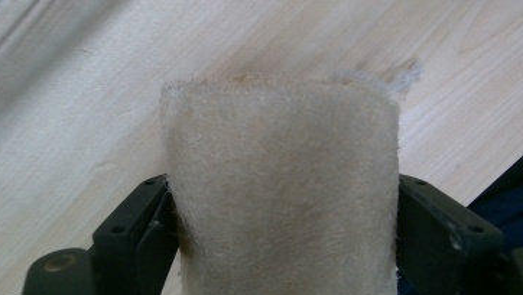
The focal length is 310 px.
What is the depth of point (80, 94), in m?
0.118
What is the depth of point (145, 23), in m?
0.115
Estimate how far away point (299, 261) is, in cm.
7.3
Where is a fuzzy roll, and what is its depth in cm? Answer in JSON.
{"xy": [282, 217], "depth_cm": 7.1}
